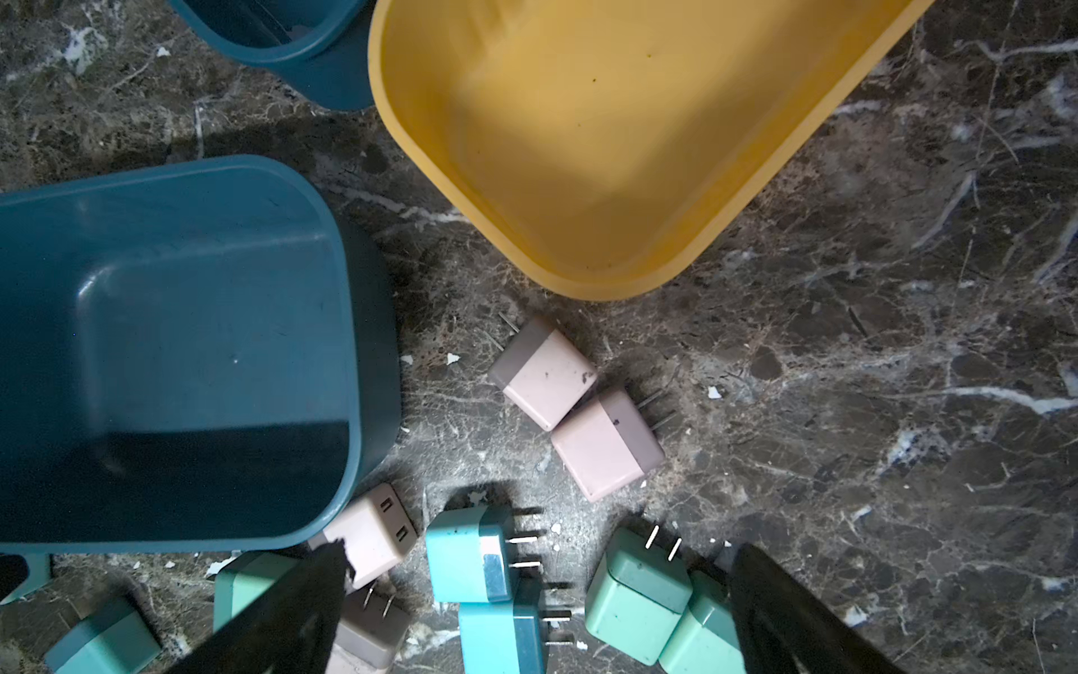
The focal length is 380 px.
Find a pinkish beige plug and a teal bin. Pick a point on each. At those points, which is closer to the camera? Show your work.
Pinkish beige plug: at (608, 447), depth ≈ 18.9 cm
Teal bin: at (200, 385), depth ≈ 24.3 cm
Compare the depths: 18.9 < 24.3
Closer to the camera: pinkish beige plug
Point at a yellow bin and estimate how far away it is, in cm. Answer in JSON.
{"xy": [601, 124], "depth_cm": 20.8}
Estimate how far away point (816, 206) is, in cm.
19.9
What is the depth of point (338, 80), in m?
0.188
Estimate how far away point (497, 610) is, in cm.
19.9
